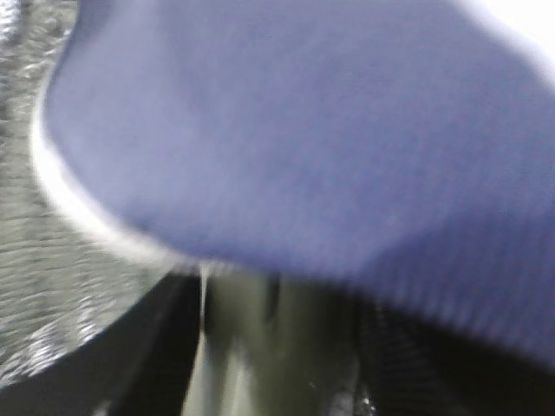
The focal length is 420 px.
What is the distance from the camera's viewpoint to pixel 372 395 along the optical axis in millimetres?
91

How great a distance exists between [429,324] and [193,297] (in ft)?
0.163

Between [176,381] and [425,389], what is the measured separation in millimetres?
45

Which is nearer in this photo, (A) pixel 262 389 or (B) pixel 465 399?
(B) pixel 465 399

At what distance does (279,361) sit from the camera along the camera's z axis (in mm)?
96

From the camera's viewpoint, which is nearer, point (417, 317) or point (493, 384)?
point (493, 384)

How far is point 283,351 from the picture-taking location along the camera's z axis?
9.6 centimetres

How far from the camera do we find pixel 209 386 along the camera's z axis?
4.10 inches

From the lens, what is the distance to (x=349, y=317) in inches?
4.12

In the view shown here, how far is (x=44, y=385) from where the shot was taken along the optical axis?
0.207 ft

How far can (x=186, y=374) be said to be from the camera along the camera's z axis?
0.091m

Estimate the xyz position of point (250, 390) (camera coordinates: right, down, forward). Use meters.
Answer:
(-0.007, 0.045, 0.097)

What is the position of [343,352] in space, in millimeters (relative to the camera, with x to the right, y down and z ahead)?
(15, 38, 102)

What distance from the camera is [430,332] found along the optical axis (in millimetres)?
80

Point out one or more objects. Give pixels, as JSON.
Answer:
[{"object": "lunch box", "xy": [244, 329]}]

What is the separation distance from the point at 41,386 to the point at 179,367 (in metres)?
0.027
